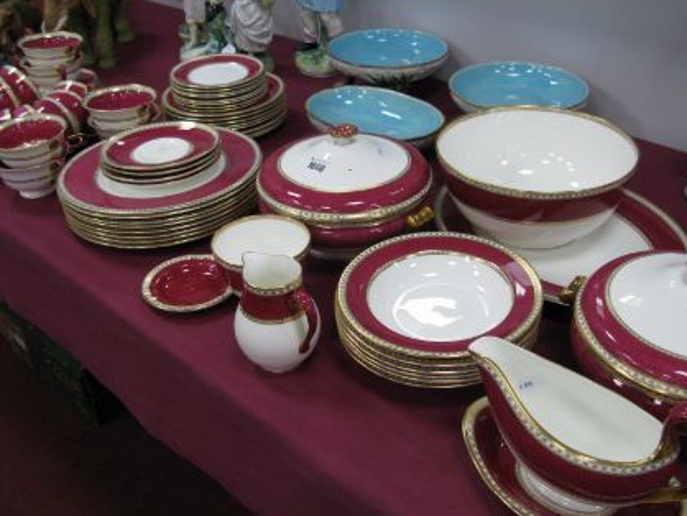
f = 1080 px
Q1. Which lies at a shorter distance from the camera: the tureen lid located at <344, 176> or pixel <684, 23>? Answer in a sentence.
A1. Comparing the tureen lid located at <344, 176> with pixel <684, 23>, the nearer to the camera is the tureen lid located at <344, 176>.

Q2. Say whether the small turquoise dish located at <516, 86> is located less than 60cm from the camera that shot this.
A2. No

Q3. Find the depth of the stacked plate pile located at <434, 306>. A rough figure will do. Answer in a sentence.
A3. Looking through the camera, the stacked plate pile located at <434, 306> is about 110cm away.

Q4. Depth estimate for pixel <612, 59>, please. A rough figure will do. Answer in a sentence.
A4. From where the picture was taken, pixel <612, 59> is about 147cm away.

